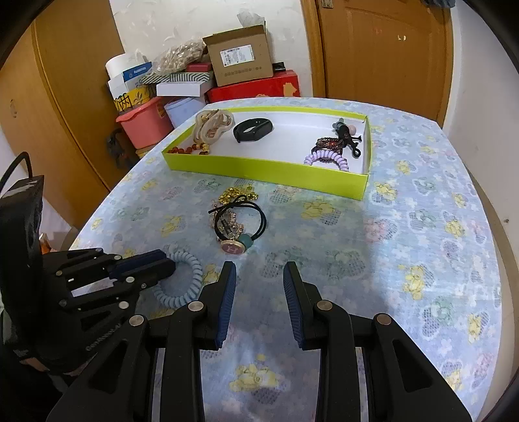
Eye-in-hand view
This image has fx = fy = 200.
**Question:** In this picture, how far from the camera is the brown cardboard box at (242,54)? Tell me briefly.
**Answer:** Maybe 60.9cm.

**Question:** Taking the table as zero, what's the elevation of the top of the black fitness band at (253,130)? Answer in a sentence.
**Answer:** It reaches 2.0cm.

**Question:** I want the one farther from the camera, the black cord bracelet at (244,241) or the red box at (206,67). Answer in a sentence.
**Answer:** I think the red box.

